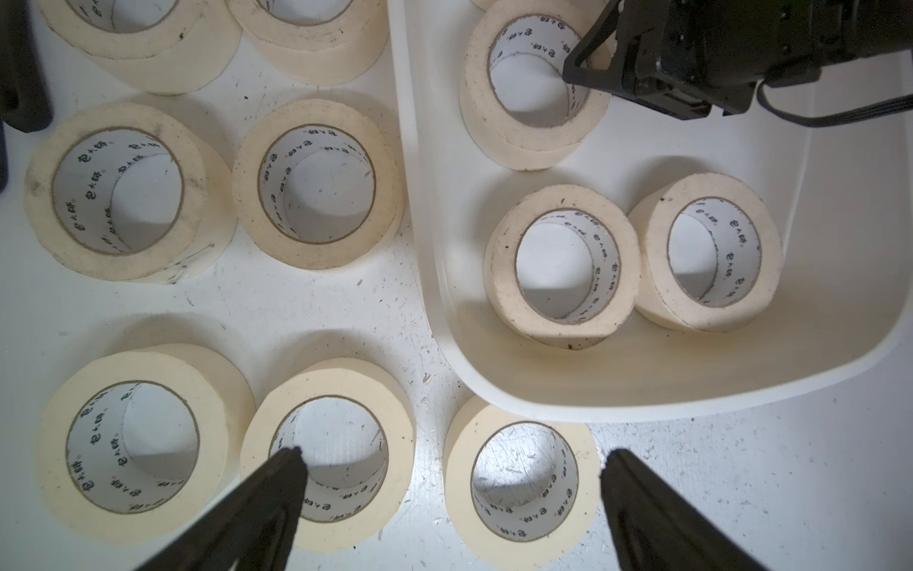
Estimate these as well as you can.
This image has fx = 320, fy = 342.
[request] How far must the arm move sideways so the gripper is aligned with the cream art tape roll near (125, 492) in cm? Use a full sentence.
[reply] To line the gripper up with the cream art tape roll near (125, 492), it needs to move 22.5 cm left.
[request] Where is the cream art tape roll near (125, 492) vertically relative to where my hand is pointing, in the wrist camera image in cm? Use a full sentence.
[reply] Aligning the fingers with the cream art tape roll near (125, 492), as seen in the wrist camera, takes a vertical move of 12.9 cm down.
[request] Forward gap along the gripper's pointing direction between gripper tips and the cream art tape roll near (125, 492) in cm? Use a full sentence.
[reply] In the gripper's forward direction, the gap from the tips to the cream art tape roll near (125, 492) measures 7.1 cm.
